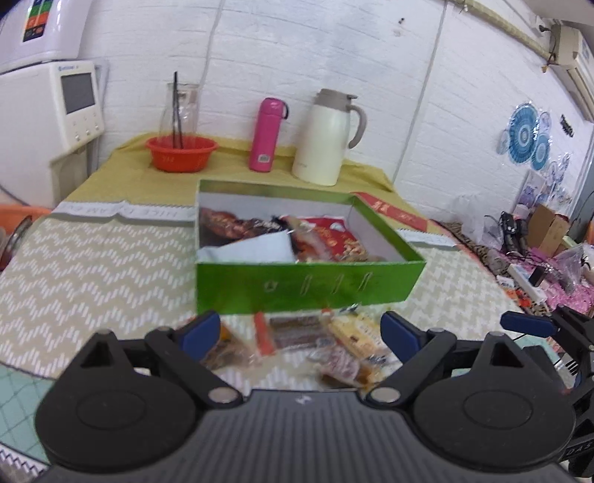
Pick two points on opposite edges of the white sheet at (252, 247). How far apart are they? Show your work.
True span ≈ 11.0 cm
Edge pixels: (197, 249), (292, 247)
Span in the image = √((292 − 197)² + (249 − 247)²) = 95 px
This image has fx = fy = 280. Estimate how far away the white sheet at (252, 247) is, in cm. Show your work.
Depth = focal length × true span ÷ span in the image = 280 × 11.0 ÷ 95 = 32.4 cm
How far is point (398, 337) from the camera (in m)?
0.122
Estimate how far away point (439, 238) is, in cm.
61.7
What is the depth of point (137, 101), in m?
0.573
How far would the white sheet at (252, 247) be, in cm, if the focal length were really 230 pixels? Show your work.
Depth = focal length × true span ÷ span in the image = 230 × 11.0 ÷ 95 = 26.6 cm
